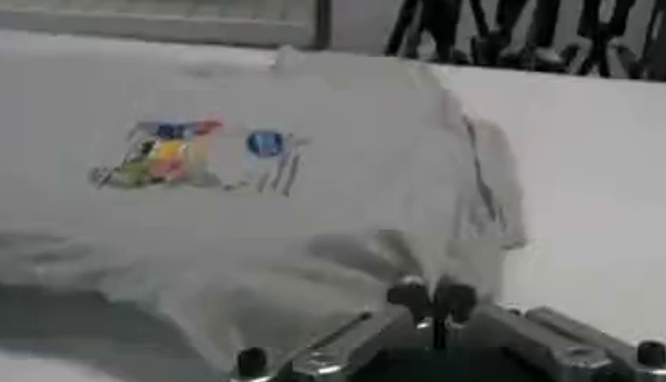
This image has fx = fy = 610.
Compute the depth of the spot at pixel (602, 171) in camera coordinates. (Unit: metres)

around 0.525 m

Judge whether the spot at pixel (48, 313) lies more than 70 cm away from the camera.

no

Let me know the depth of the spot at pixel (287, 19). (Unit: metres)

around 1.199 m

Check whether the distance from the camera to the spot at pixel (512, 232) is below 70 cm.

yes

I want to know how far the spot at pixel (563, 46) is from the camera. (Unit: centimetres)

around 139.2 cm

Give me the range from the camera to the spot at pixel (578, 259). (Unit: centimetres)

around 40.5 cm

